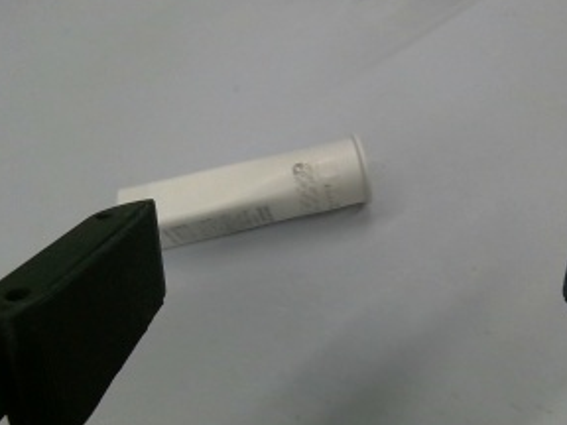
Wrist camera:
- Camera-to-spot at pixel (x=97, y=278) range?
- 7.5 cm.
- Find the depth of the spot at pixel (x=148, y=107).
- 20.6 cm.
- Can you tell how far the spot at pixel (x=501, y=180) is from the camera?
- 16.2 cm.
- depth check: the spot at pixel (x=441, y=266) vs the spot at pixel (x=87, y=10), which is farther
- The spot at pixel (x=87, y=10).
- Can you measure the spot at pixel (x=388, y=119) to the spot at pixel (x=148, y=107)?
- 11.1 cm.
